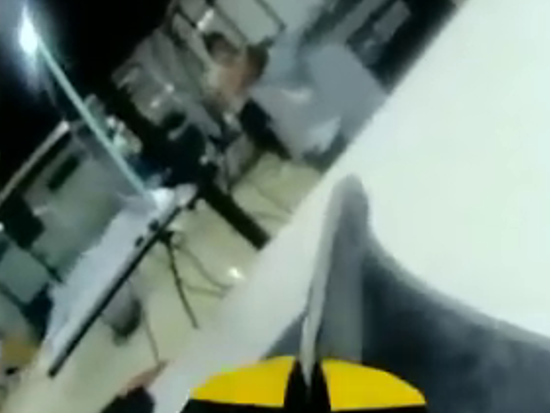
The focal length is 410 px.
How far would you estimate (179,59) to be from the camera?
4.852 meters

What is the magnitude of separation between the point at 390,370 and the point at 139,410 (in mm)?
315

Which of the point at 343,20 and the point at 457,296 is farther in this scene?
the point at 343,20

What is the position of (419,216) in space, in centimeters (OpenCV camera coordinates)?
(11.9, 0.9, 33.0)

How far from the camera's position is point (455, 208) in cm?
30.1

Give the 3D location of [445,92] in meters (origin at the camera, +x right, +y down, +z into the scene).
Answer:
(0.205, -0.134, 0.457)

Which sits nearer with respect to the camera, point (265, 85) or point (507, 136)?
point (507, 136)

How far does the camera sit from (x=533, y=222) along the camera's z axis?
0.227m

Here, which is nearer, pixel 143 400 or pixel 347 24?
pixel 143 400

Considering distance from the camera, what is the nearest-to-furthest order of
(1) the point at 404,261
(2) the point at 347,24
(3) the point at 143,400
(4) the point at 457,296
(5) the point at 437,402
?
(5) the point at 437,402 < (4) the point at 457,296 < (1) the point at 404,261 < (3) the point at 143,400 < (2) the point at 347,24

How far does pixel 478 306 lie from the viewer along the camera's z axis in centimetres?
21.8

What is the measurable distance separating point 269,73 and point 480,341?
2.303m

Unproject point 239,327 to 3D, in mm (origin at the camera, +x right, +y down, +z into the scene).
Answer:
(-36, 125, 413)

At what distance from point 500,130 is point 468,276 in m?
0.155

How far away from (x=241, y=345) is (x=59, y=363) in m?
0.215

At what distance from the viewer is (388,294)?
288mm

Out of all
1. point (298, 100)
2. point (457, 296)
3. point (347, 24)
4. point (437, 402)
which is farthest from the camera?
point (298, 100)

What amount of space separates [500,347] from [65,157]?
4966 mm

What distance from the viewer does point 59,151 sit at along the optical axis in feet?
14.272

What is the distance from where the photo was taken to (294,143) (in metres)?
2.587

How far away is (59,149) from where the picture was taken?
171.11 inches

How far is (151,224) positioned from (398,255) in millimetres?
263

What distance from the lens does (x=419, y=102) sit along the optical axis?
49.3 cm
